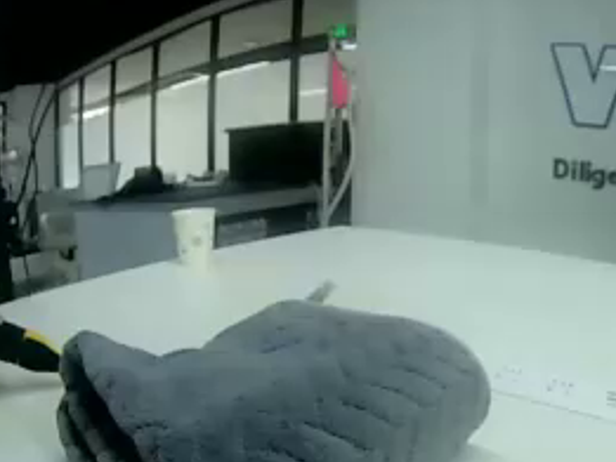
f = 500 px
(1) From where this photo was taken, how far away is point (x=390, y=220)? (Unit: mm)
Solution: Approximately 2879 mm.
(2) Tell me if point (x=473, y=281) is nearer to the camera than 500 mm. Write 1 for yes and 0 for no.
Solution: 0
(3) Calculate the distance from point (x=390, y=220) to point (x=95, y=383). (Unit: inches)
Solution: Approximately 108.0 in.
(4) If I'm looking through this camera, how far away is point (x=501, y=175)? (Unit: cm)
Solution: Approximately 253.4 cm.
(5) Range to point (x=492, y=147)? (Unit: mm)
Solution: Approximately 2539 mm.
